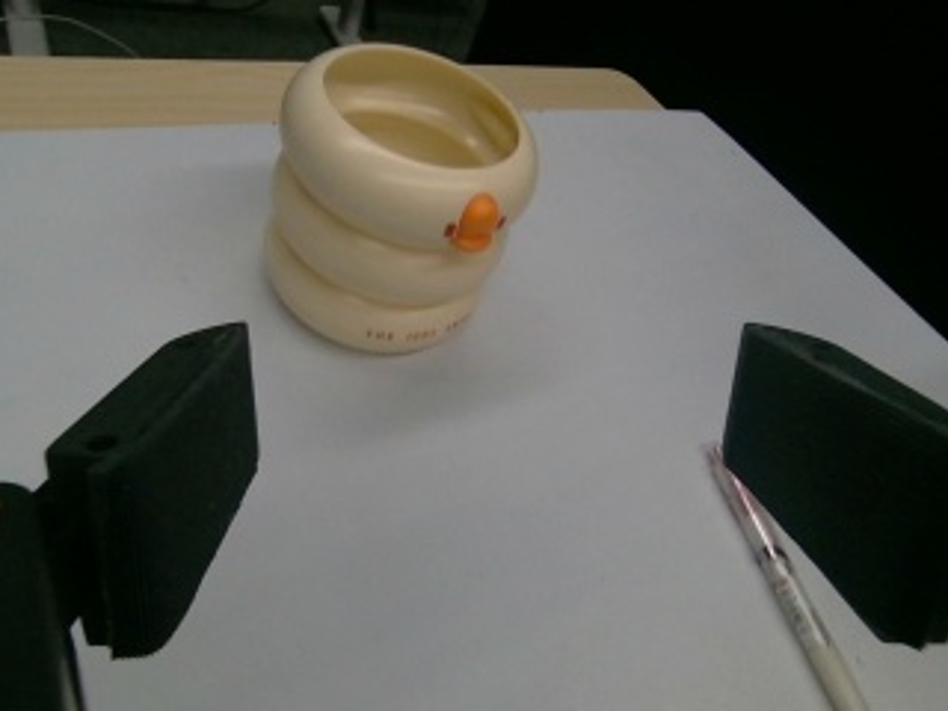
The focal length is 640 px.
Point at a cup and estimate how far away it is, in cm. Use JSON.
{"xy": [398, 208], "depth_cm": 22.2}
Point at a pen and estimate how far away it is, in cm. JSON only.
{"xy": [783, 593], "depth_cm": 27.4}
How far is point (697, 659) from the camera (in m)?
0.246
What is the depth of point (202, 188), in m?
0.319
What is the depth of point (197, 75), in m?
0.403
